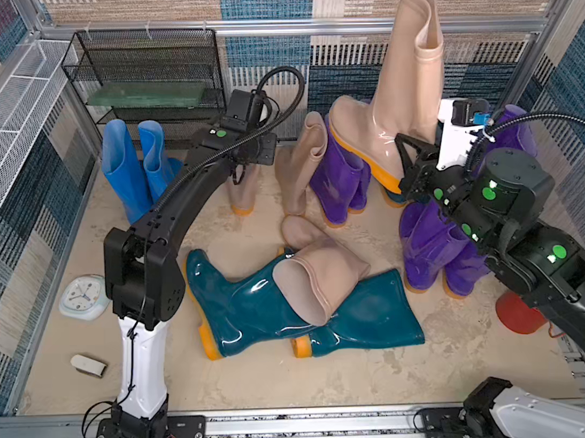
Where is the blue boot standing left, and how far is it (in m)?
(120, 163), 0.826 m
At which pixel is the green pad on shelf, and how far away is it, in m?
(108, 94), 0.997 m
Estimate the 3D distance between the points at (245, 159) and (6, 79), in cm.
53.4
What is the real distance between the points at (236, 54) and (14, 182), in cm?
58.5
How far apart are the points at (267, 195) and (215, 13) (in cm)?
47.7
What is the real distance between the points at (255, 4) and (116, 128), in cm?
42.6
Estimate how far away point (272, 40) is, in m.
1.015
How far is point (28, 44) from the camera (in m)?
0.902
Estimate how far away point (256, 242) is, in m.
1.022
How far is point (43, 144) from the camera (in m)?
0.986
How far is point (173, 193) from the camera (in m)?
0.570
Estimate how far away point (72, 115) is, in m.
1.125
